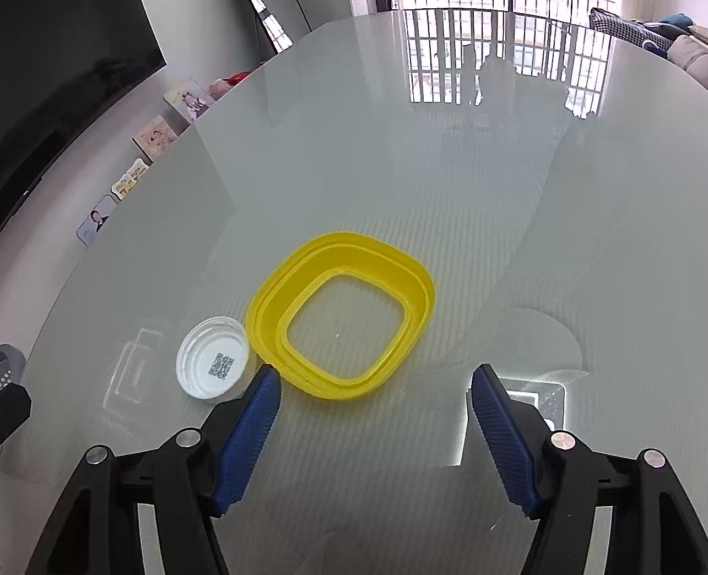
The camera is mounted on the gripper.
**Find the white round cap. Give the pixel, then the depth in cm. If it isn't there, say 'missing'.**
x=213, y=358, 15 centimetres

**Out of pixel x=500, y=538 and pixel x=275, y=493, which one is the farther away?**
pixel x=275, y=493

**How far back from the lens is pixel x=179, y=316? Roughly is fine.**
approx. 17 centimetres

